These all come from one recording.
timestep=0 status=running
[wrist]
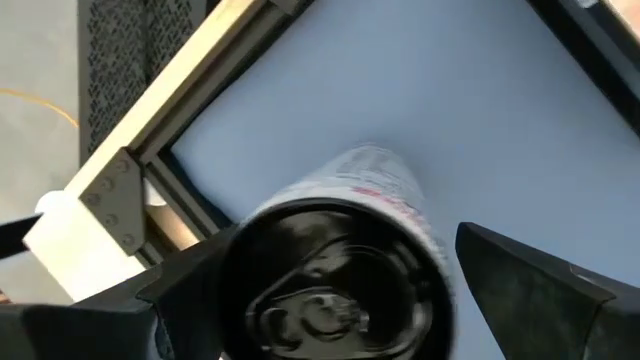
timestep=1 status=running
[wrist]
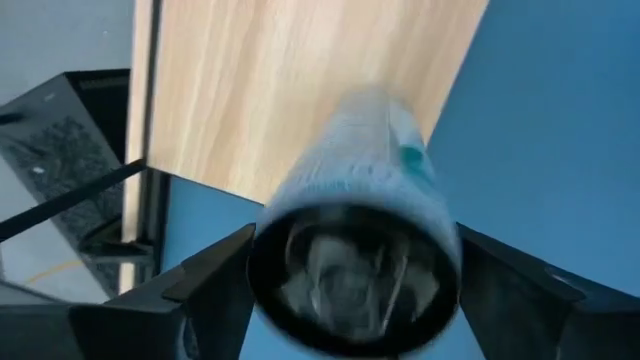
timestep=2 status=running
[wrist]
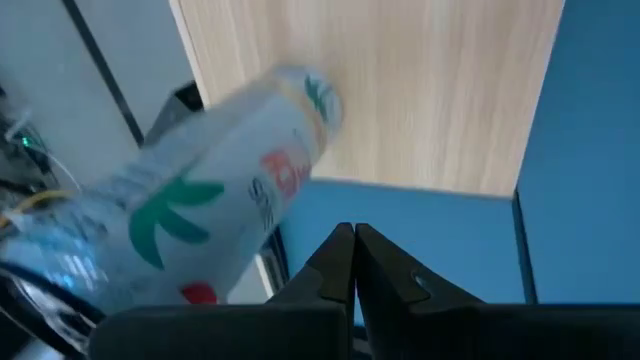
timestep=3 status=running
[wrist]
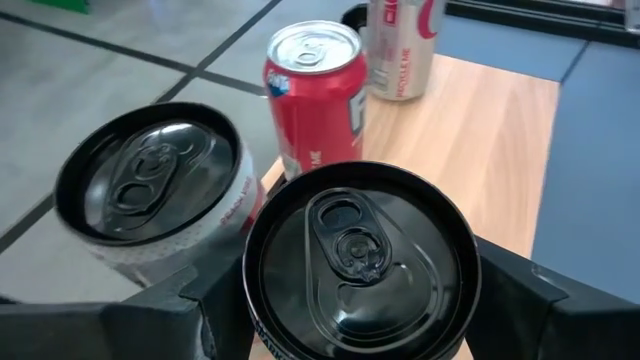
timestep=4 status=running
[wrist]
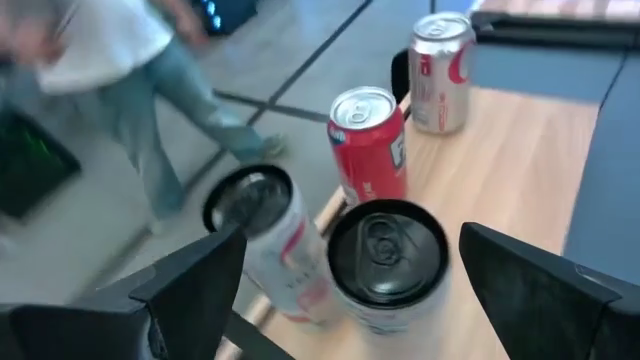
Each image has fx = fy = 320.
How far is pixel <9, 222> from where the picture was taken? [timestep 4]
181.9 centimetres
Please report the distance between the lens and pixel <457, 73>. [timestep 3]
37.6 centimetres
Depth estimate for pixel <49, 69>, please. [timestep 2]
147.4 centimetres
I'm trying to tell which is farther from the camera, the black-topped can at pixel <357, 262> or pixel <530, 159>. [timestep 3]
pixel <530, 159>
